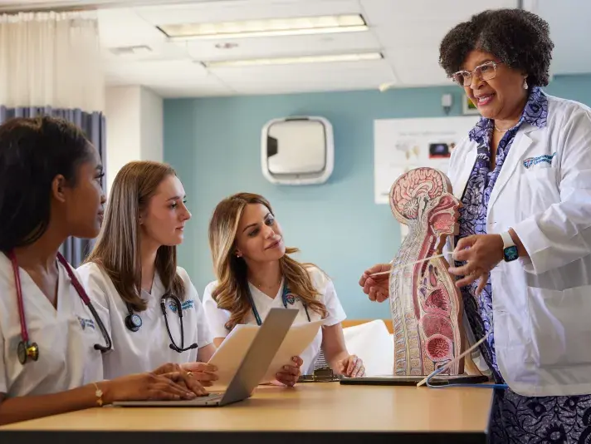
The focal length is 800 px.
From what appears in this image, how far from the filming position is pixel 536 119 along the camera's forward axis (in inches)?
75.2

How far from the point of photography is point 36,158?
166 cm

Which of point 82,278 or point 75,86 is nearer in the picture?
point 82,278

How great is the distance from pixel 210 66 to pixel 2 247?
3935mm

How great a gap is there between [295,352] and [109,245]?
81 cm

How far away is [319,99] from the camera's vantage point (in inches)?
243

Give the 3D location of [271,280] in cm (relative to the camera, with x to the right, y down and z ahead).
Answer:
(-9, 22, 296)

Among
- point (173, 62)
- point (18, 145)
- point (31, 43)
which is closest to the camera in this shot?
point (18, 145)

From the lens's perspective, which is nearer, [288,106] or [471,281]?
[471,281]

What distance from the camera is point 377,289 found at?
6.73ft

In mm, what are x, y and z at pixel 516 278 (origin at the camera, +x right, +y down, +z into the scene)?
(504, 128, 1831)

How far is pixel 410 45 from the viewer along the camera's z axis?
16.0 ft

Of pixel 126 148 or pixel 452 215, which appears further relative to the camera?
pixel 126 148

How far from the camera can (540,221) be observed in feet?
5.63

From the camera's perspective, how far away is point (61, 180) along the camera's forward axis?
1703 millimetres

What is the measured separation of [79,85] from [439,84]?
280 centimetres

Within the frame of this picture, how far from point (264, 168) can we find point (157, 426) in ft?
16.2

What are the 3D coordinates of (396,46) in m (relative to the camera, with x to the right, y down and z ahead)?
(0.62, -1.07, 4.91)

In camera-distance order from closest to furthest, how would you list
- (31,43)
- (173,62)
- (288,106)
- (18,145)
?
(18,145), (31,43), (173,62), (288,106)

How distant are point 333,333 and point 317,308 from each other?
15 centimetres

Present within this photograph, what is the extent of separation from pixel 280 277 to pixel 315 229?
3144mm

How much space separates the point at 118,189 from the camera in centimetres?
245

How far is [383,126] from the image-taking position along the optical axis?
603 cm
